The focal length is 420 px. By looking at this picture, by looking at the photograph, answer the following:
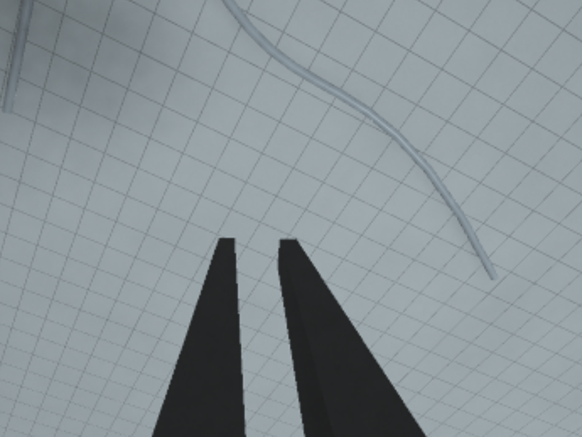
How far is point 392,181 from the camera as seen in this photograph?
23.4 centimetres

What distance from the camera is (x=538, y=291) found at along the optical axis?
11.04 inches

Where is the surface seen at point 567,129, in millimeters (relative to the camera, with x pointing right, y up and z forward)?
(133, 44, 229)

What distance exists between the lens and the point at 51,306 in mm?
253

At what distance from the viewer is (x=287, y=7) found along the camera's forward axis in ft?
0.611

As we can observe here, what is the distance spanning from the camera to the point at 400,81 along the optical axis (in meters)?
0.208

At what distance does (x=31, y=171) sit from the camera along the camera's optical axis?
209 millimetres

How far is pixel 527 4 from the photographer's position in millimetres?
198

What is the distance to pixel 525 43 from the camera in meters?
0.206

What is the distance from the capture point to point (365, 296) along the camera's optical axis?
271 mm
